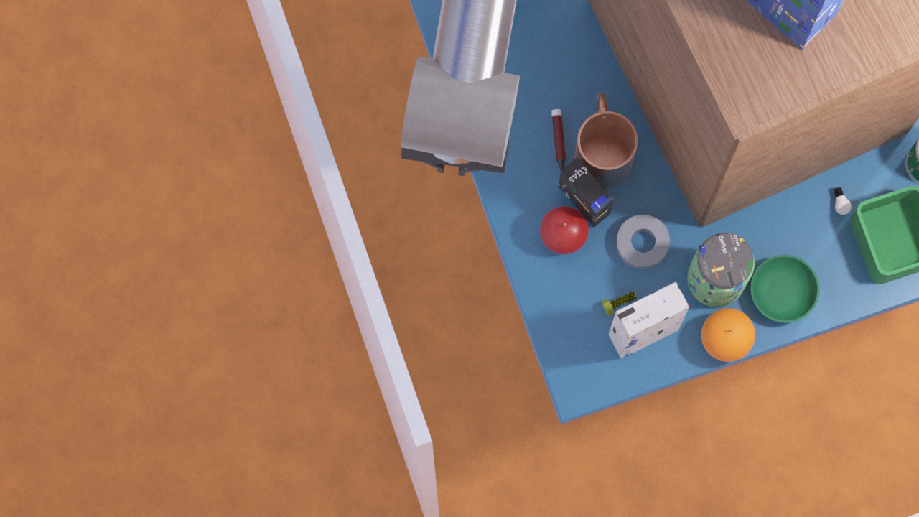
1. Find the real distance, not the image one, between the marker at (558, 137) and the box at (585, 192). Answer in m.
0.13 m
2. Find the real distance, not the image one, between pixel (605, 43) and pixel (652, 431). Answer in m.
0.80 m
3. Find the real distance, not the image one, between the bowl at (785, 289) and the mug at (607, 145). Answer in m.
0.30 m
